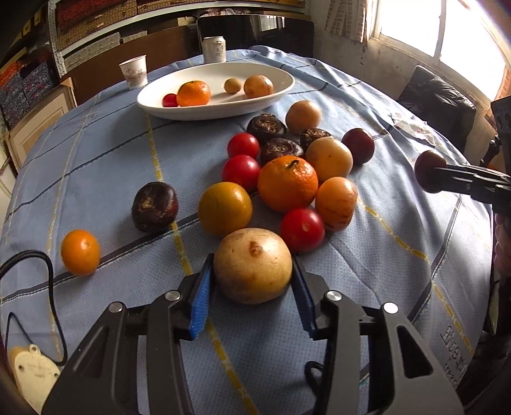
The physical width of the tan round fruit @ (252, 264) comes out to 42 millimeters.
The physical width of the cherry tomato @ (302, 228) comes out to 28 millimeters.
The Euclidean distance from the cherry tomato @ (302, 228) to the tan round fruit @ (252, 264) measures 39 millimeters.
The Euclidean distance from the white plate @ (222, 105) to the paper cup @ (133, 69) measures 374 millimeters.
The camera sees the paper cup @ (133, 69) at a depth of 323 millimeters.
